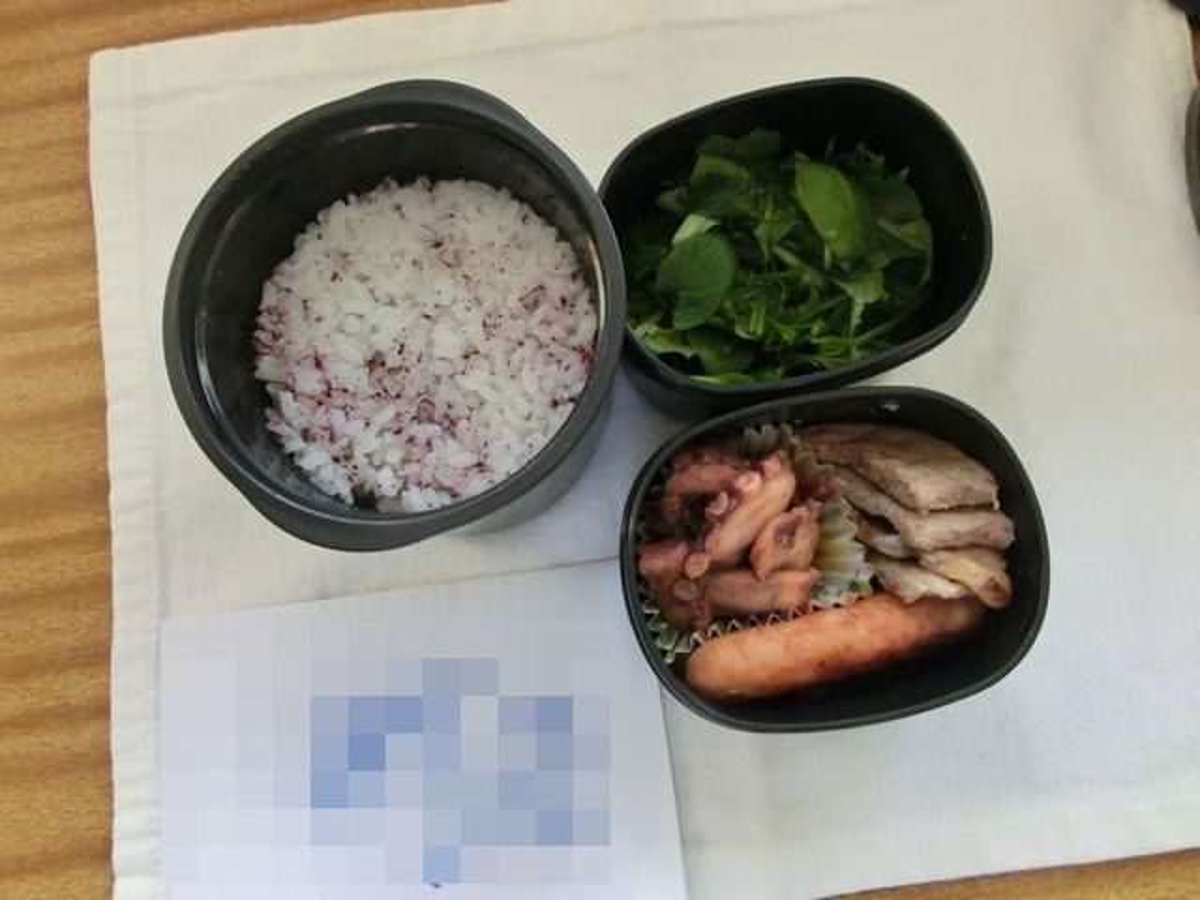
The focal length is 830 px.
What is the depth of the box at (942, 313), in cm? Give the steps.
Edge pixels: (624, 262), (980, 183)
Physical span ≈ 12.4 cm
Apparent span = √((980 - 624)² + (262 - 183)²) = 365 px
Distance = focal length · physical span / apparent span = 830 · 12.4 / 365 = 28.2 cm
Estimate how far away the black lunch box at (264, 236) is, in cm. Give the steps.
Edge pixels: (394, 81), (391, 550)
Physical span ≈ 15.3 cm
Apparent span = √((394 - 391)² + (550 - 81)²) = 469 px
Distance = focal length · physical span / apparent span = 830 · 15.3 / 469 = 27.1 cm
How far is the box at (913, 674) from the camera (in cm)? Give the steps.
Edge pixels: (618, 564), (1052, 564)
Physical span ≈ 13.9 cm
Apparent span = 1052 - 618 = 434 px
Distance = focal length · physical span / apparent span = 830 · 13.9 / 434 = 26.6 cm
